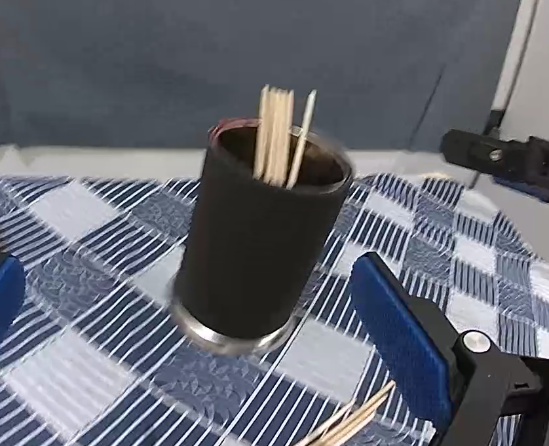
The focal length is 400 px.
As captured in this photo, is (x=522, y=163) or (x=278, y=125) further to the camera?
(x=278, y=125)

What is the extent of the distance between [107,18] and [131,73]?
0.255 feet

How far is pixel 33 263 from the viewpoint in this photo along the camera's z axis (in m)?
0.32

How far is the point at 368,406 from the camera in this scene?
31.5 centimetres

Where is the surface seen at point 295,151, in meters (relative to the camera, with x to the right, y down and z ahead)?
(0.018, -0.057, 0.322)

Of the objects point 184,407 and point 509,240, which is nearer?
point 184,407

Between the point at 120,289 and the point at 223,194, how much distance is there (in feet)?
0.51

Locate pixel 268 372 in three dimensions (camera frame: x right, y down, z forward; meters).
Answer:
(0.000, 0.125, 0.321)

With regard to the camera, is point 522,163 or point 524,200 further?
point 524,200

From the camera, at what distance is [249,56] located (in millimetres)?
502

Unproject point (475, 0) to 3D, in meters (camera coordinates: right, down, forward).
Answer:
(0.409, -0.384, 0.612)

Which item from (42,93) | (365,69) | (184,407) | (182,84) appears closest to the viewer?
(184,407)

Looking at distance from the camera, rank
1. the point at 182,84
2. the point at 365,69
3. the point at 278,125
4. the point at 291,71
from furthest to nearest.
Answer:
the point at 365,69 > the point at 291,71 > the point at 182,84 > the point at 278,125

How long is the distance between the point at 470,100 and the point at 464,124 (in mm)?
58

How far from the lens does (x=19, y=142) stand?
1.440ft

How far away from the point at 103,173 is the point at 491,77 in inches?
31.54

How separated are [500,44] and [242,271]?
0.79m

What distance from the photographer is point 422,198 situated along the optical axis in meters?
0.64

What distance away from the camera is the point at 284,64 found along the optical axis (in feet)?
1.74

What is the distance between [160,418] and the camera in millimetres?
259

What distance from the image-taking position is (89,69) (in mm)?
420

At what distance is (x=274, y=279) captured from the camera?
28.7cm

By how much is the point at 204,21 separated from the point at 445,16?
0.44 meters
